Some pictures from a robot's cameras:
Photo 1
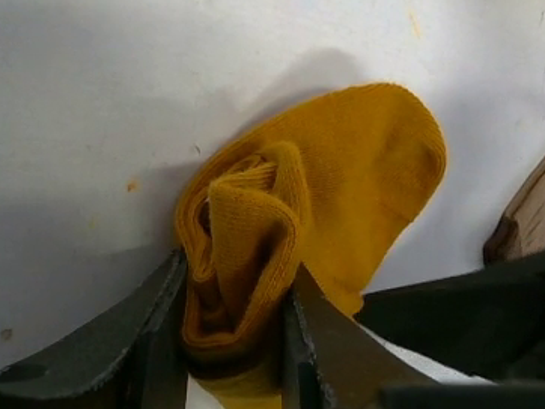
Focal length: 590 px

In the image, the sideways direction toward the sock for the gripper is right.
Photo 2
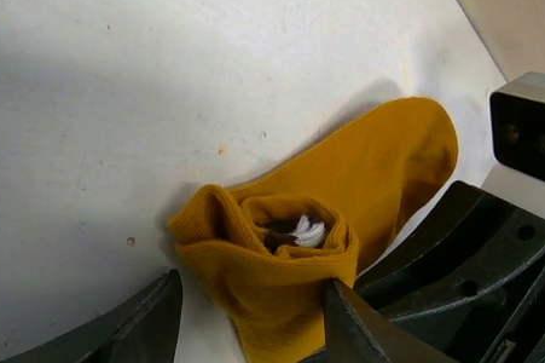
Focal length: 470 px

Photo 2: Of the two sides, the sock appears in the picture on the right.
